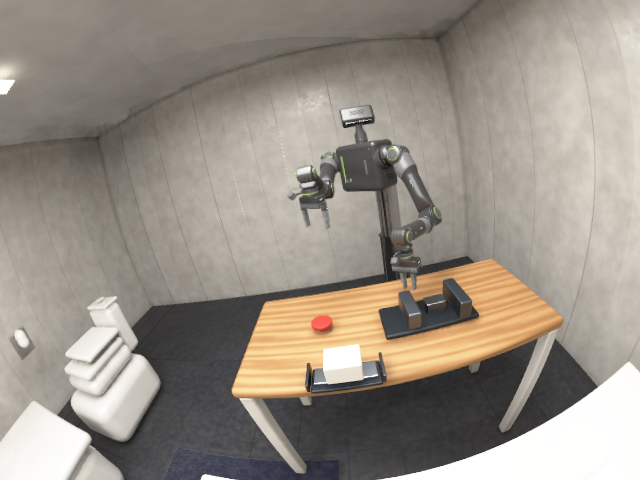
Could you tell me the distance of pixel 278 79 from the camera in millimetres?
2353

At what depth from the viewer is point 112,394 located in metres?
1.20

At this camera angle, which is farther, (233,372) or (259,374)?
(233,372)

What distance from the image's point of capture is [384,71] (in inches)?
90.02

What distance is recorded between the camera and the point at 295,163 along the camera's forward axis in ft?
8.71

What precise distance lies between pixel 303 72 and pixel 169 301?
351.1cm

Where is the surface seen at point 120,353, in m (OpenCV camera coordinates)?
(-1.541, 0.877, 1.447)

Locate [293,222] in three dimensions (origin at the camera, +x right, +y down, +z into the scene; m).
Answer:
(-0.295, -0.195, 2.871)

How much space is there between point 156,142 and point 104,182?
109.7 cm

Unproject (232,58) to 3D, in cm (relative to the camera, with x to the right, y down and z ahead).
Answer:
(-86.9, -180.3, 203.2)

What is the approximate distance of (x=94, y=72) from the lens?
1164 mm

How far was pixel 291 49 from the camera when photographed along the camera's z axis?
85.43 inches

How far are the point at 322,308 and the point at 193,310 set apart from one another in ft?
8.63

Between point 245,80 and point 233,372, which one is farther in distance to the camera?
point 245,80

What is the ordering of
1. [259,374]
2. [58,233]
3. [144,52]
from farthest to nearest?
[58,233] → [144,52] → [259,374]

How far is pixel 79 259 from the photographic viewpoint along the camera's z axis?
84.58 inches

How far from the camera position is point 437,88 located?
7.576 feet

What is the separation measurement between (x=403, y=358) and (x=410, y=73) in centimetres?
275.2

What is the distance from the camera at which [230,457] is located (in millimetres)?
1117

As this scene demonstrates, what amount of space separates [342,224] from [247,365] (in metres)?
2.17

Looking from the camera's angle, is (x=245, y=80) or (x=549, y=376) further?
(x=245, y=80)

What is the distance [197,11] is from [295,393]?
2.14m

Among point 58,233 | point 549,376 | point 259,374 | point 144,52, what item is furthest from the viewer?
point 58,233
